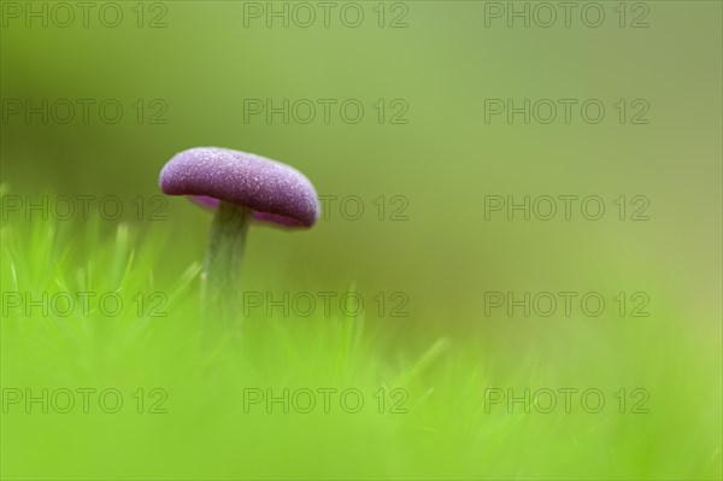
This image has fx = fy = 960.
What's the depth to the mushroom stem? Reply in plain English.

Looking through the camera, the mushroom stem is about 0.174 m away.

